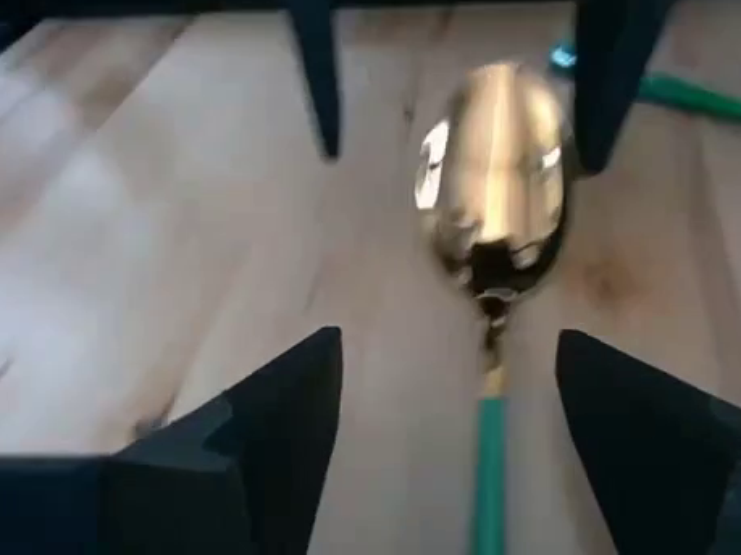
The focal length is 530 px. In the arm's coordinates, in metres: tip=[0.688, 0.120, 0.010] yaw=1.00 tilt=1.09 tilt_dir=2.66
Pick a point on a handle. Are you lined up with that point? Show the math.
Handle: at (491, 475)
Going straight down, the gripper lands at: (460, 380)
Gap right in the image ~ 0.005 m
Gap up in the image ~ -0.021 m
Image right, in the arm's axes = (cos(yaw), sin(yaw)) = (cos(1.00), sin(1.00)) = (0.540, 0.841)
Image up, in the arm's axes = (-sin(yaw), cos(yaw)) = (-0.841, 0.540)
Move = gap right * image right + gap up * image up = 0.005 * (0.540, 0.841) + (-0.021) * (-0.841, 0.540) = (0.020, -0.007) m
Goal = tip + move = (0.688, 0.120) + (0.020, -0.007) = (0.708, 0.113) m
Distance to move = sqrt(0.020**2 + (-0.007)**2) = 0.021 m
Lined up (within 0.02 m)? 0.021 >= 0.02, so no
